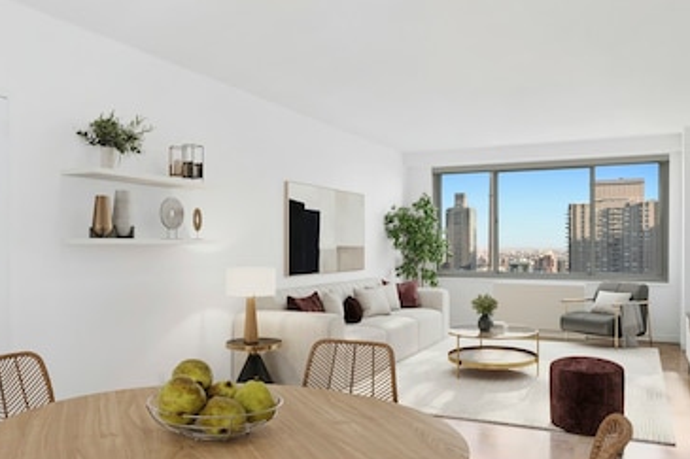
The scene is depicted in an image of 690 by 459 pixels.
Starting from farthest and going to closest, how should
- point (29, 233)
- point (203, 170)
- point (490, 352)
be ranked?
point (490, 352), point (203, 170), point (29, 233)

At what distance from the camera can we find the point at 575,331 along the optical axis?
25.5ft

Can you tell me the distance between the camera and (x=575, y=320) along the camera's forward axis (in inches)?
306

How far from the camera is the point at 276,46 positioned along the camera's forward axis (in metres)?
4.53

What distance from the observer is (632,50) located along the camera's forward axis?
466cm

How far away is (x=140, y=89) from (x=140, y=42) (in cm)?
34

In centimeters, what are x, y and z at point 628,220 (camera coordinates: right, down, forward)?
(377, -12, 890)

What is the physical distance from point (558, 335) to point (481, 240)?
6.02ft

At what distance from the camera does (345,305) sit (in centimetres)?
679

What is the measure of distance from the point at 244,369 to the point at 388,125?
3583 millimetres

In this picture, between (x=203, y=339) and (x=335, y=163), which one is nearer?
(x=203, y=339)

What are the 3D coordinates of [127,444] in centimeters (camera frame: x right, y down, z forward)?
(-53, 52, 156)

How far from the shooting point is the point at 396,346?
21.7 feet

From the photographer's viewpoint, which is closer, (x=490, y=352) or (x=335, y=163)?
(x=490, y=352)

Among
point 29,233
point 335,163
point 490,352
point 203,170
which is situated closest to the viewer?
point 29,233

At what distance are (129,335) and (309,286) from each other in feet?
8.81

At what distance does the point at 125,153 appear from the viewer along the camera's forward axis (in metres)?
4.36

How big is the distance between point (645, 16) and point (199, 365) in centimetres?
355

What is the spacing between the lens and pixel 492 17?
4000mm

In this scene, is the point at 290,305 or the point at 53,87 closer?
the point at 53,87

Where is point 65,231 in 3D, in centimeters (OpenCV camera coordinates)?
(-170, 1, 396)

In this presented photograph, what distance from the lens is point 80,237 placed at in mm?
4053

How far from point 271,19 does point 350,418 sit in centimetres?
286
